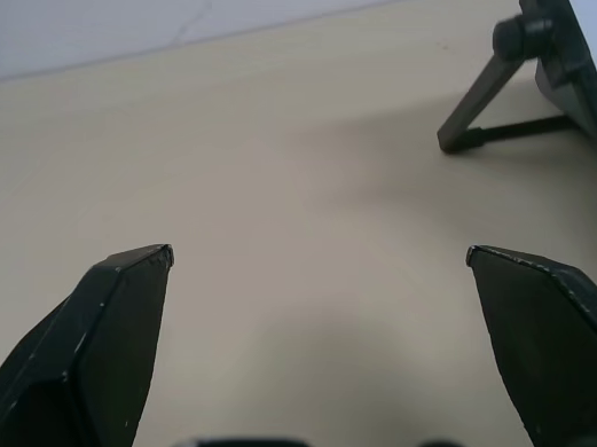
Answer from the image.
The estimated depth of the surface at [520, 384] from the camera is 8.3 centimetres.
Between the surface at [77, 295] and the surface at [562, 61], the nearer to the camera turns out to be the surface at [77, 295].
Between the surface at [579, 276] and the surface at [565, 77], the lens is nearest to the surface at [579, 276].
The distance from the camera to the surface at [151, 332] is 8.6 centimetres.
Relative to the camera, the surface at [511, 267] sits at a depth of 8.7 centimetres.
